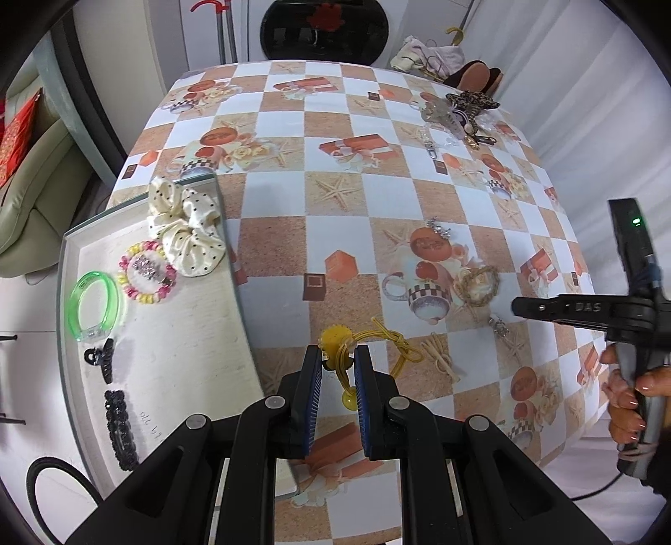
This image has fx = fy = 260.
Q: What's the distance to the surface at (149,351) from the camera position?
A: Approx. 182 mm
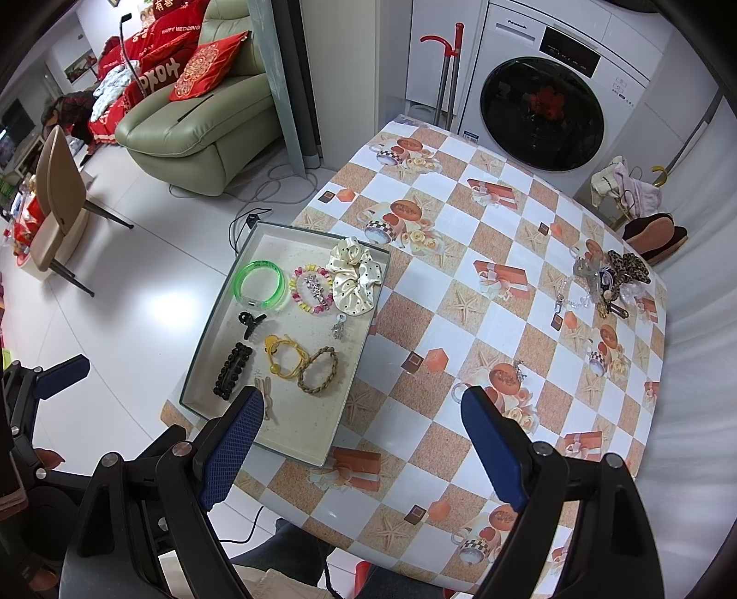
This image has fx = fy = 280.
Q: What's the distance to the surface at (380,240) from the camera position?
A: Approx. 429 mm
